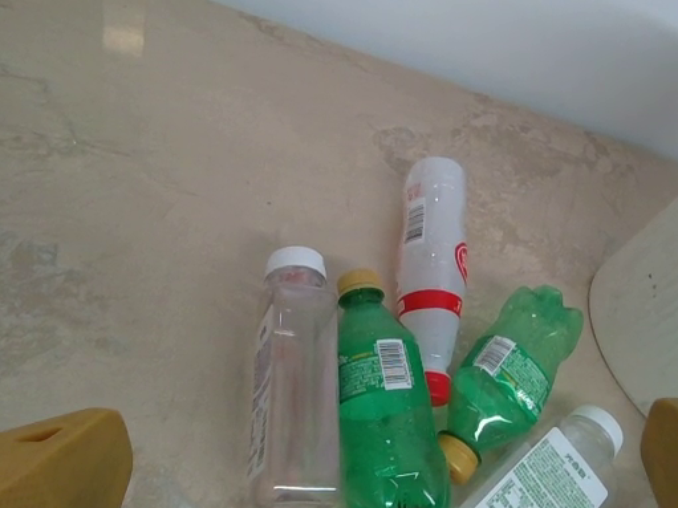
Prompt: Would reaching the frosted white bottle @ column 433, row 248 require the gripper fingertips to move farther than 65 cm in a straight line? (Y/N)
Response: N.

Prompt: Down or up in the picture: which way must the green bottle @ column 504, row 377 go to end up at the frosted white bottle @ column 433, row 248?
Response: up

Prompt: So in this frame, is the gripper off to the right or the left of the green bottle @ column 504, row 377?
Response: left

